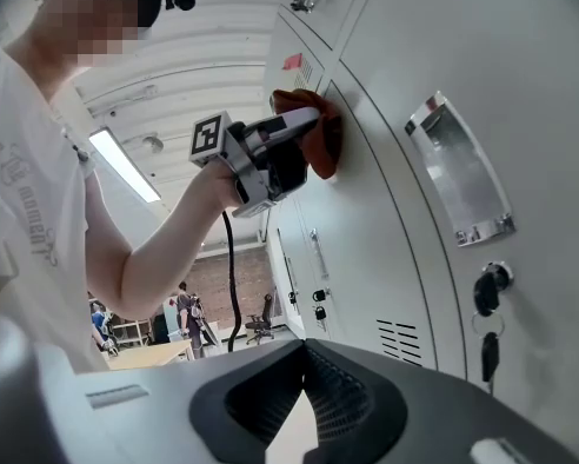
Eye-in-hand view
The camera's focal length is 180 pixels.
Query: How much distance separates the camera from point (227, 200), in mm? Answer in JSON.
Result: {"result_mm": 255}
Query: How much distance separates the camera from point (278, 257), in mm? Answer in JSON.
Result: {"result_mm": 4212}
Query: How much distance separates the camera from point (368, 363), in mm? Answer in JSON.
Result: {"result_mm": 65}
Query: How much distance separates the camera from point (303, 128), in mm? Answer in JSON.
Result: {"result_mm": 227}
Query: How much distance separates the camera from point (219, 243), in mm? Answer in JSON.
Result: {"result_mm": 4680}
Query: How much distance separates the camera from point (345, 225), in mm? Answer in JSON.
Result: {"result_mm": 245}
